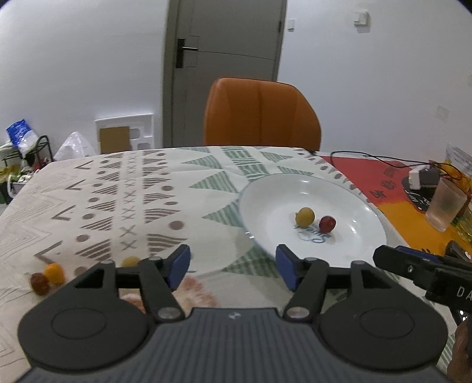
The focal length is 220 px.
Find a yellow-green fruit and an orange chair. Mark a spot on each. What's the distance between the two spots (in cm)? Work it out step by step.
Yellow-green fruit: pixel (304, 216), depth ≈ 28.2 cm
Orange chair: pixel (261, 115), depth ≈ 77.6 cm
Gap across the image ≈ 33.0 cm
Depth gap = 77.6 - 28.2 = 49.4 cm
Total distance = √(gap across the image² + depth gap²) = √(33.0² + 49.4²) = 59.4 cm
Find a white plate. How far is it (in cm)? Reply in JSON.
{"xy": [346, 212], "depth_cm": 30.8}
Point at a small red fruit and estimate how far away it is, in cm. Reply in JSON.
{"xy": [327, 224], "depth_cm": 27.4}
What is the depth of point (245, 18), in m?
1.234
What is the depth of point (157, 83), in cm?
135.7
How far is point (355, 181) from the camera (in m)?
0.460
